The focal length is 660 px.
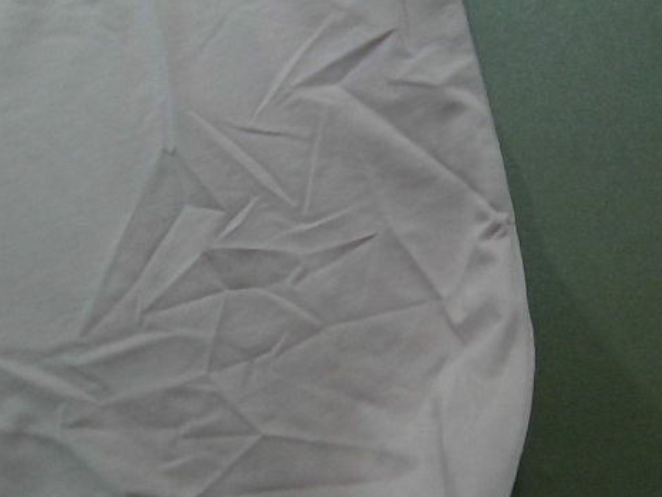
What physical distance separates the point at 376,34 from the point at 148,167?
0.306 feet

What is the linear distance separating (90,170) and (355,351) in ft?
0.38

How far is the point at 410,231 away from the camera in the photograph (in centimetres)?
21.9

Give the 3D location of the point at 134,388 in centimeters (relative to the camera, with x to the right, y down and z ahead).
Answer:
(-6.6, 4.7, 22.4)

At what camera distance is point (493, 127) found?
0.723ft

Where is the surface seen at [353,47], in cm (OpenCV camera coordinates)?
(0.8, -7.1, 23.5)

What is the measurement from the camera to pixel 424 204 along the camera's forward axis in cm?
21.9

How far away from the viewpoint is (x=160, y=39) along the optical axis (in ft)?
0.81

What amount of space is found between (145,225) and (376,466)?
11.4cm

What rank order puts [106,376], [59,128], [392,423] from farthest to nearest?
1. [59,128]
2. [106,376]
3. [392,423]

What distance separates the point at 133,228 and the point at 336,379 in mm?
90

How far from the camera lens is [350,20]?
0.781 feet

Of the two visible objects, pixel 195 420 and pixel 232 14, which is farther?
pixel 232 14

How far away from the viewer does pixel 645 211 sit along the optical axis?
205mm

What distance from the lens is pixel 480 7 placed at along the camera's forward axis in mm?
230

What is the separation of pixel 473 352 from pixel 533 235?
0.140ft

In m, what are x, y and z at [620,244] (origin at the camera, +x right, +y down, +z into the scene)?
(0.092, -0.001, 0.204)

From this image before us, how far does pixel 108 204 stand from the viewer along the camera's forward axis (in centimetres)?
24.0

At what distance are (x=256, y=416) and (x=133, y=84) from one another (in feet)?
0.42

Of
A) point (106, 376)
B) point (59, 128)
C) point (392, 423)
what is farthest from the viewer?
point (59, 128)

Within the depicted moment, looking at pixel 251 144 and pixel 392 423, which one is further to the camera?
pixel 251 144

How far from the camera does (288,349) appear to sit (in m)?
0.22

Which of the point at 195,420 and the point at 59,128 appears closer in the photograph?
the point at 195,420
